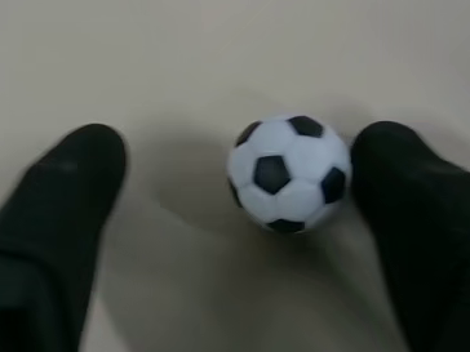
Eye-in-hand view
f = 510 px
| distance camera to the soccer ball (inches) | 3.5 |
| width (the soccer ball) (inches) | 0.9 |
